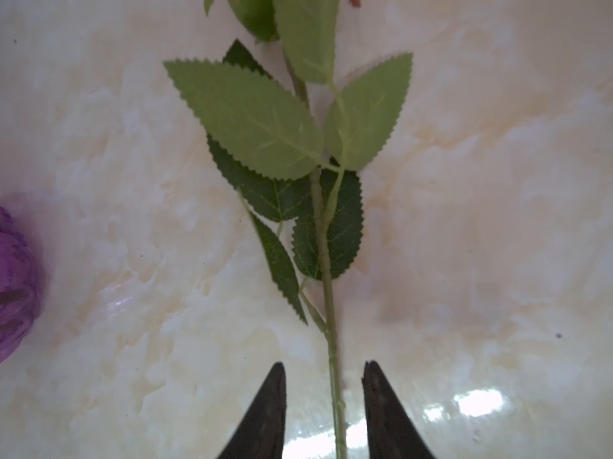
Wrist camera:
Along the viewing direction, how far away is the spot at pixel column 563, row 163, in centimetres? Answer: Approx. 9.0 cm
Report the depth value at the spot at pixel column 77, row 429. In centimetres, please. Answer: Approx. 16.4 cm
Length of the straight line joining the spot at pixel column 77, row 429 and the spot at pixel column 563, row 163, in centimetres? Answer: Approx. 28.1 cm
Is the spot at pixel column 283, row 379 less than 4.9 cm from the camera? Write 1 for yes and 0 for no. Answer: 0
